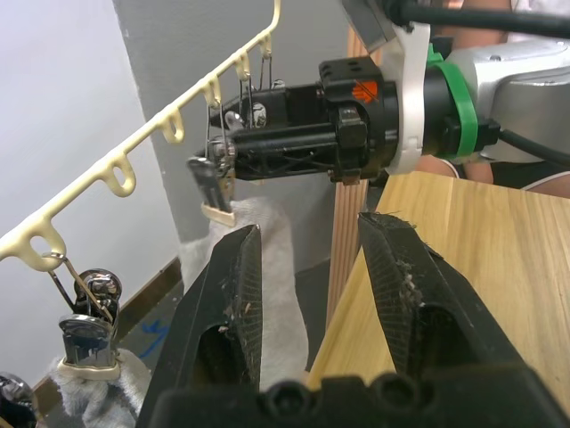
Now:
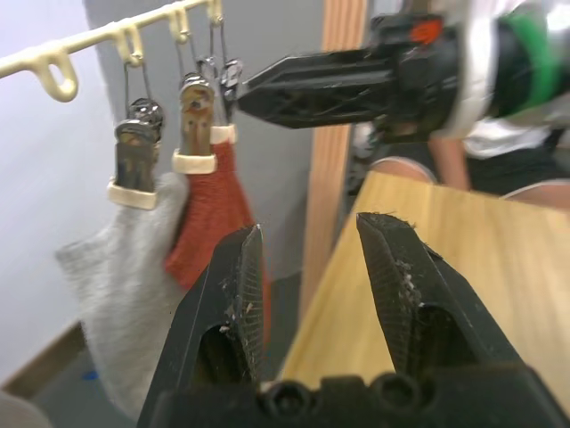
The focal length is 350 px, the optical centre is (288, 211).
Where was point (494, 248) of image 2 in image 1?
[516, 238]
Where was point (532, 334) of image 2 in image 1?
[552, 319]
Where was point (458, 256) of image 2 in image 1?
[479, 247]
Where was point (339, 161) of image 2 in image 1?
hidden
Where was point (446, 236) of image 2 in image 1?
[469, 227]
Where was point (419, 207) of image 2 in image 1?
[441, 200]
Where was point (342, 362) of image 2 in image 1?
[373, 344]
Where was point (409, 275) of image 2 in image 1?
on the gripper
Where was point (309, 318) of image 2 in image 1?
[341, 305]
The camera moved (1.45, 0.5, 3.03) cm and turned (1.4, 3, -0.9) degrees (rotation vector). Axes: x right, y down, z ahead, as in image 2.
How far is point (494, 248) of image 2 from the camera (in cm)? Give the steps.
Match in image 1: (516, 238)
Lens distortion: small
Corrected for the turn = (516, 238) rotated by (-1.4, -3, 0.9) degrees = (491, 249)
Disparity in x = 491 - 494 = -3 px, too small to triangulate
Depth ~ 41.9 cm
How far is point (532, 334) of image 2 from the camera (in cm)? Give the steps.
Match in image 1: (552, 319)
Lens distortion: small
Corrected for the turn = (552, 319) rotated by (-1.4, -3, 0.9) degrees = (525, 328)
Disparity in x = 525 - 532 = -7 px, too small to triangulate
Depth ~ 32.3 cm
